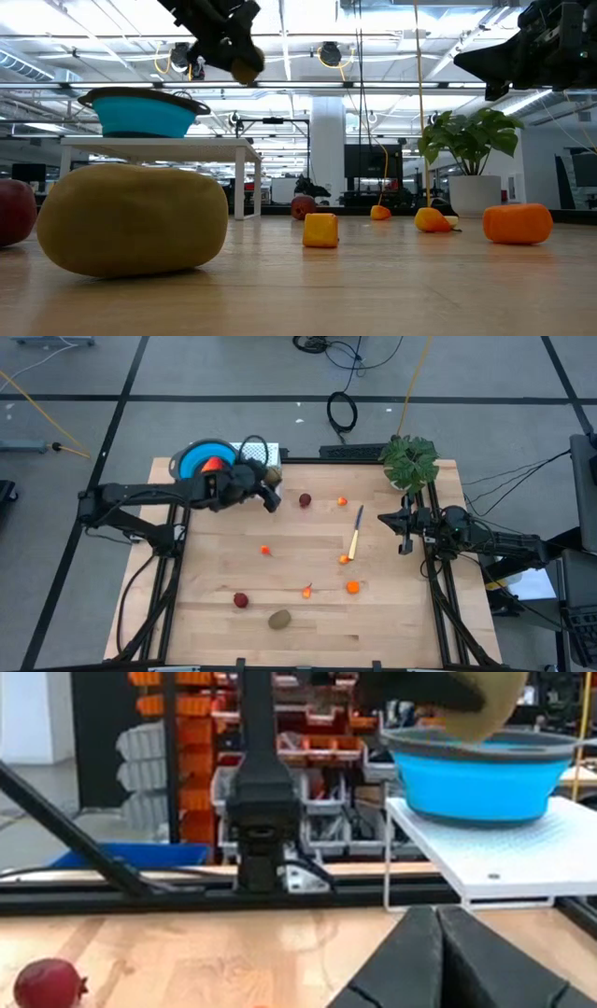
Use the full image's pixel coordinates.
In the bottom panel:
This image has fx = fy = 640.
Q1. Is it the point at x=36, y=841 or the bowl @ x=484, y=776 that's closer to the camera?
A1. bowl @ x=484, y=776

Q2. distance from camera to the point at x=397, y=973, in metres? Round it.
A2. 0.08

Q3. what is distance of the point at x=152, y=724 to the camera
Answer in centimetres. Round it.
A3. 292

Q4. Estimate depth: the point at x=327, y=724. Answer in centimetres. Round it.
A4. 234

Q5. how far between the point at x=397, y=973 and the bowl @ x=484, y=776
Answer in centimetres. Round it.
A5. 49

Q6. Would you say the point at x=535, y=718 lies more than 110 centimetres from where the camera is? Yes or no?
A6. Yes

